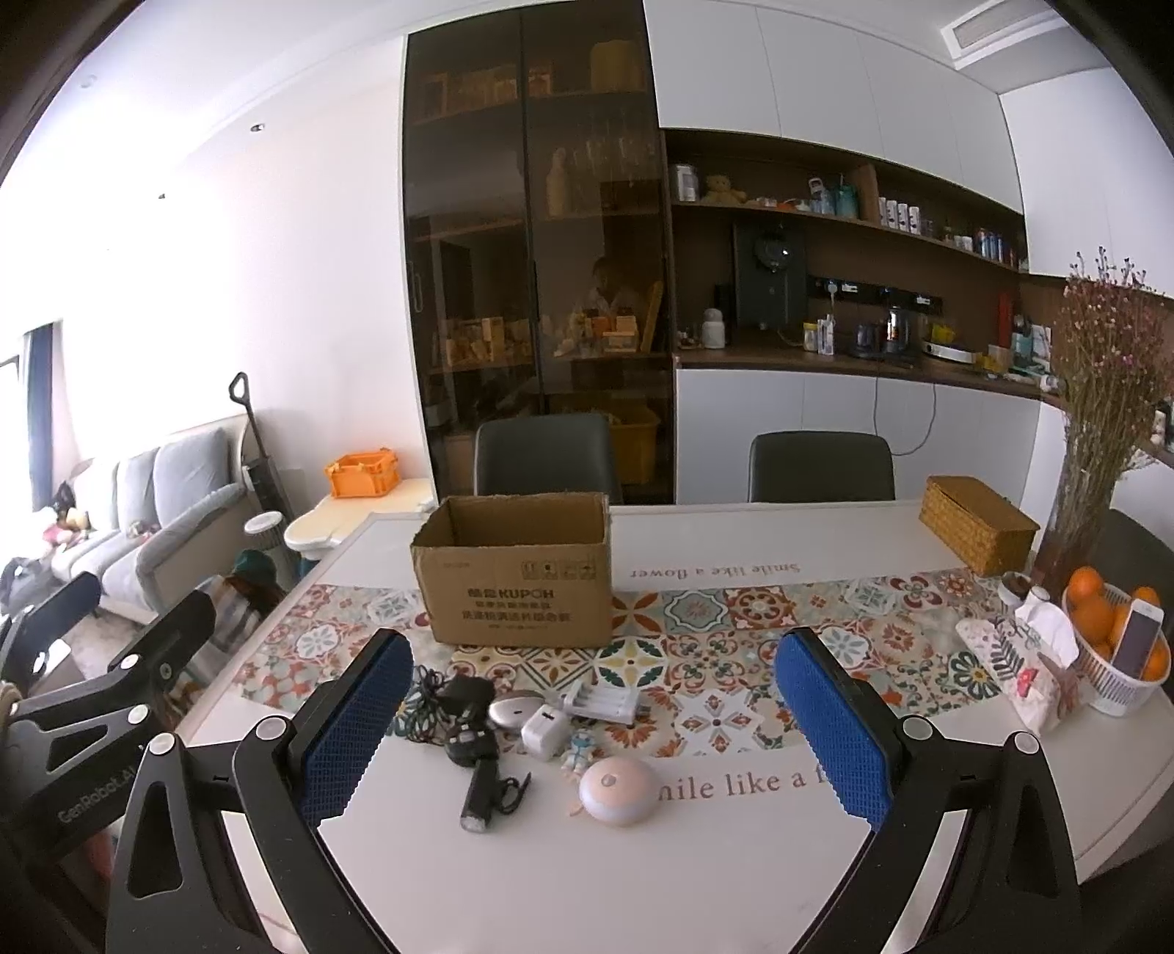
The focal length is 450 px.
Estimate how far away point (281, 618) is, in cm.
60.6
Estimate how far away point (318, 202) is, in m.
1.43
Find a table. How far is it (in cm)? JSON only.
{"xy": [734, 881], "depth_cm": 25.9}
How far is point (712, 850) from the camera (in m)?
0.29
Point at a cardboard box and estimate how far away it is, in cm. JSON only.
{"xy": [518, 580], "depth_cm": 50.0}
